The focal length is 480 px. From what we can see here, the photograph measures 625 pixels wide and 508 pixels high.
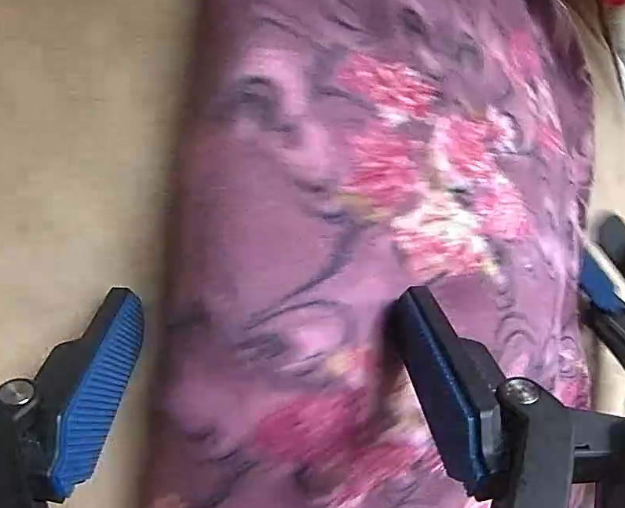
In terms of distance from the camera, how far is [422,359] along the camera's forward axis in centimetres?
10.4

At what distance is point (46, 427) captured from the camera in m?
0.07

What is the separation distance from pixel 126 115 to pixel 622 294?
275mm

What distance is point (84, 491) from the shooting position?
0.346ft

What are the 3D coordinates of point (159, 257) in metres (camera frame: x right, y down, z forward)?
(-0.039, 0.002, 0.120)

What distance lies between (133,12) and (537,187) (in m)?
0.15

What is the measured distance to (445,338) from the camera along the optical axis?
0.10 m

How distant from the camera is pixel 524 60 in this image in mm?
175

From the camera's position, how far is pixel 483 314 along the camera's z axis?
0.14m

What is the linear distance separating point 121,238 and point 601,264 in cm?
25.5

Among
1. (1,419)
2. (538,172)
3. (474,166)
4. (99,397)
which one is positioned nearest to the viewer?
(1,419)

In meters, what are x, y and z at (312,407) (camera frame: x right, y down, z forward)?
(0.001, 0.036, 0.108)

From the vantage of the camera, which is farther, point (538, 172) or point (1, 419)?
point (538, 172)

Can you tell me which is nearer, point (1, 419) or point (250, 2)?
point (1, 419)

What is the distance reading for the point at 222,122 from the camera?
109 mm

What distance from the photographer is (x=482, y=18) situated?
0.15 meters

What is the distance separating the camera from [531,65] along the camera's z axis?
180 mm

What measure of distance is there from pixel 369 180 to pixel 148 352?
7.1 cm

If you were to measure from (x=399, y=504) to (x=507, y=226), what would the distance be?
0.09 m

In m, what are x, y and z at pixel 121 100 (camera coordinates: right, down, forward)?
(-0.049, -0.038, 0.112)

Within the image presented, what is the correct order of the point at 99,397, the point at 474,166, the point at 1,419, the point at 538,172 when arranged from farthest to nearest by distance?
the point at 538,172 > the point at 474,166 > the point at 99,397 > the point at 1,419

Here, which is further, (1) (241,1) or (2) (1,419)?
(1) (241,1)

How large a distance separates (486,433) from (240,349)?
54 millimetres
